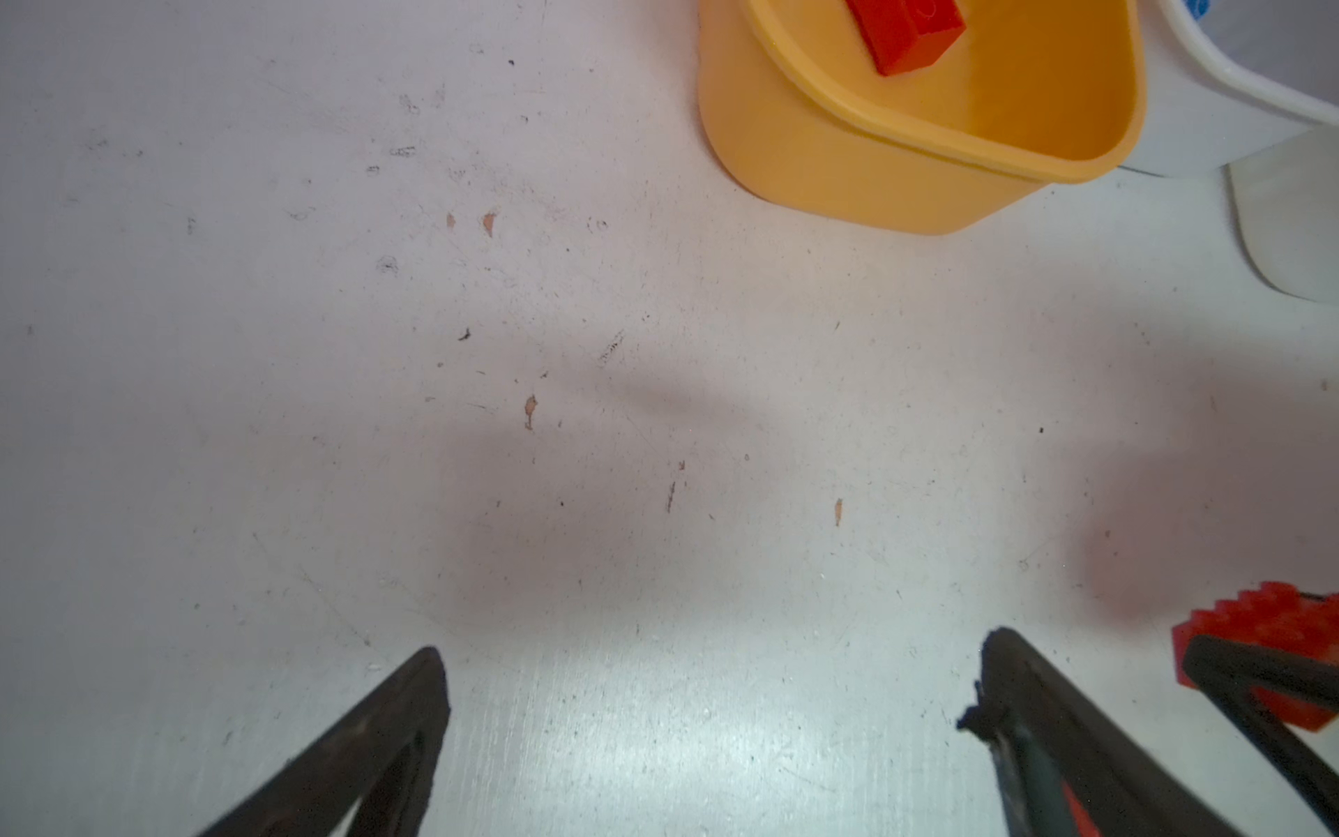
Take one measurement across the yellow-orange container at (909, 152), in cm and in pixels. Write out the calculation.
Physical size ≈ 15.6 cm
Edge pixels: (701, 116), (1142, 116)
Size in pixels = 1142 - 701 = 441 px
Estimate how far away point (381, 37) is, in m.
0.164
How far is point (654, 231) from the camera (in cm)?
18.1
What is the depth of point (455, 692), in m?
0.142
